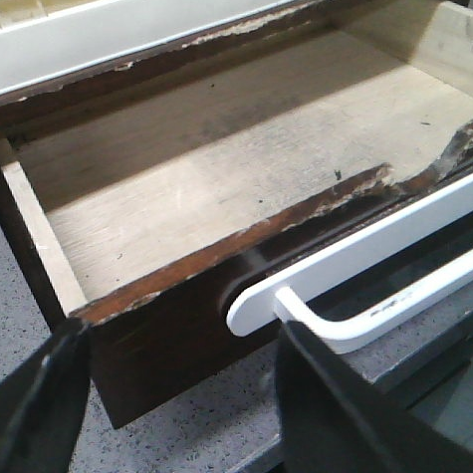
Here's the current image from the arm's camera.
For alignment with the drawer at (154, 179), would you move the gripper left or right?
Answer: Left
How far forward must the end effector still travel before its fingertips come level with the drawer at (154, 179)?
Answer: 20.6cm
